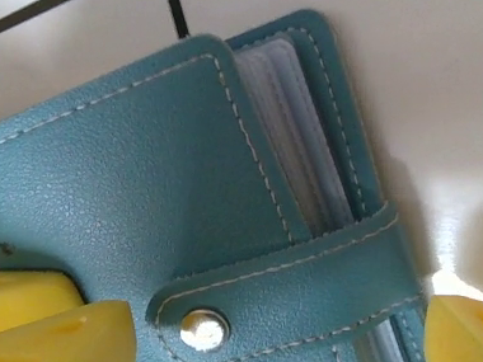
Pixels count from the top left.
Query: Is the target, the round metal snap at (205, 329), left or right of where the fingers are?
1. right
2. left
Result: 2
